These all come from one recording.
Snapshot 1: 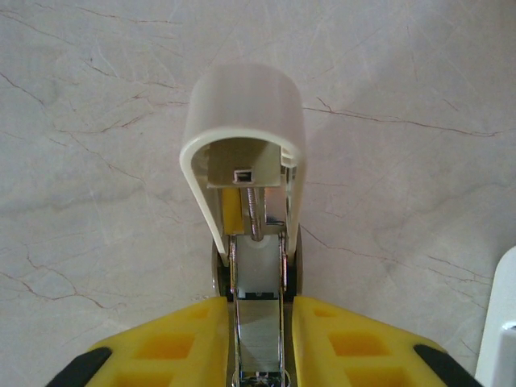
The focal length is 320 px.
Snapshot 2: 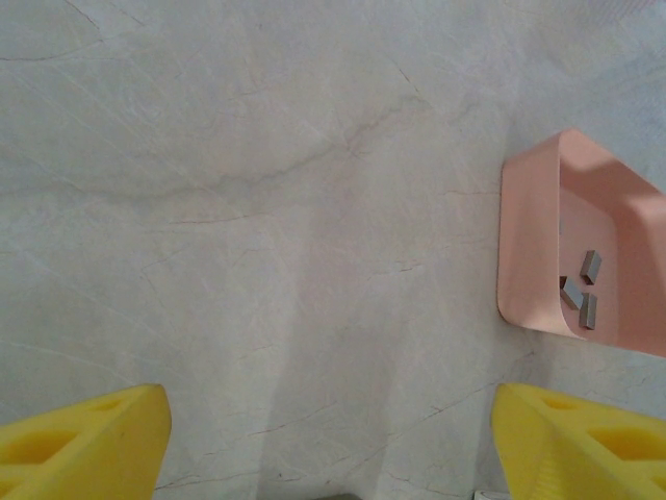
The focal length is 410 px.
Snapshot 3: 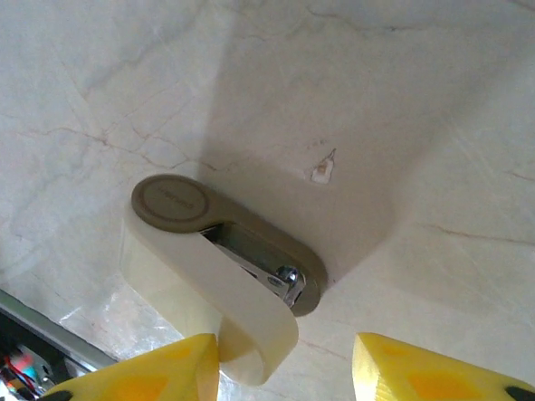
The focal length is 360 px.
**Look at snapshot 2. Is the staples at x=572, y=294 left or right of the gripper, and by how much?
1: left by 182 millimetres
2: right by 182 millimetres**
2

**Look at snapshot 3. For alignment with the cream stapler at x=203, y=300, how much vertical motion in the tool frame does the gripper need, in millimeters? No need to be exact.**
up by 16 millimetres

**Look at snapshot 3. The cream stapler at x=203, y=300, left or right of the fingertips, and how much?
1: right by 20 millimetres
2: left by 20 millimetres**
2

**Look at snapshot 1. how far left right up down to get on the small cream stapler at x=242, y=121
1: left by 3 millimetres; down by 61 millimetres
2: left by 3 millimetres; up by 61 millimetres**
2

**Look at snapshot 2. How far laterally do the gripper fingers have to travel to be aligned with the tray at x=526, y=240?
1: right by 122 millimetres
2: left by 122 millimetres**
1

